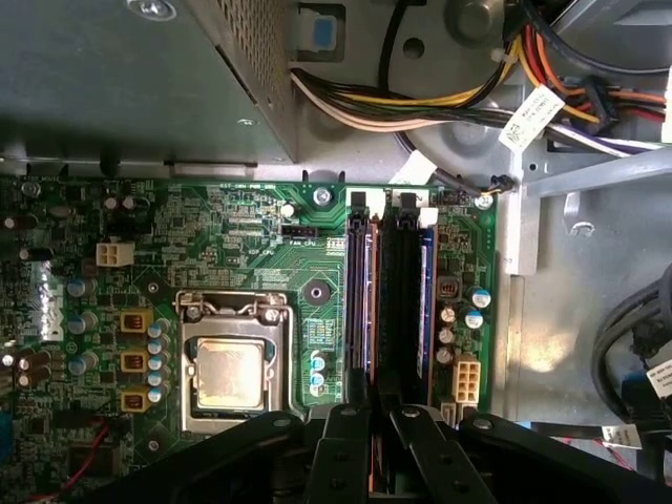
Camera-to-point 128,228 range? Roughly is fine.
Around 19 cm
Point 158,290 closer than 30 cm to the lens?
Yes
what depth is point 596,380 at
Roughly is fine.
Around 20 cm
camera to point 96,361 distance pls
Roughly is fine.
Around 19 cm
How far is point 309,448 from point 420,70? Roughly is fine.
Around 17 cm
I'd like the distance from the camera to point 309,448. Roughly is fine.
Around 11 cm
